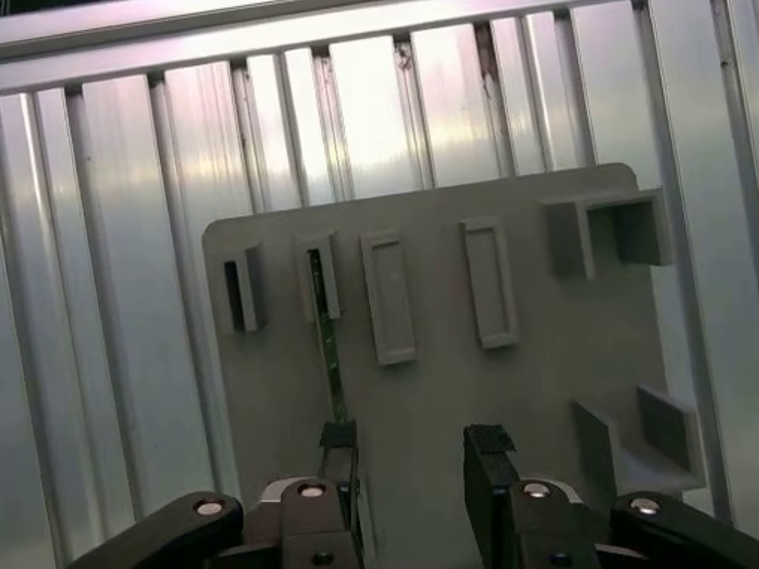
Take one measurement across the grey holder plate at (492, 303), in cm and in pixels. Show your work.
Actual span ≈ 20.4 cm
Edge pixels: (229, 410), (659, 347)
Apparent span = √((659 - 229)² + (410 - 347)²) = 435 px
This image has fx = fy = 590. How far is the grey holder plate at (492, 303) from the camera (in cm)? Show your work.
Depth = focal length × actual span / apparent span = 590 × 20.4 / 435 = 27.7 cm
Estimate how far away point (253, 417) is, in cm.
27.3
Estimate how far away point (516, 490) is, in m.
0.113
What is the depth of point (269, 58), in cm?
28.3
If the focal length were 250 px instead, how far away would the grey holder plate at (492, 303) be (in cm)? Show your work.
Depth = focal length × actual span / apparent span = 250 × 20.4 / 435 = 11.7 cm
